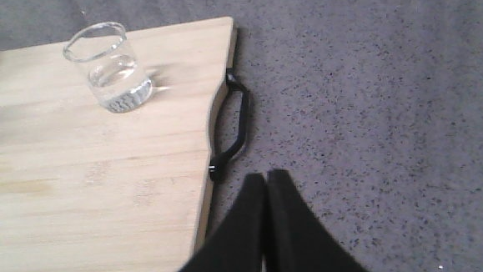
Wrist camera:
L/R offset from the gripper to the black handle ... Left 35 mm.
the black handle ahead of fingertips along the gripper's pointing direction ... 152 mm.
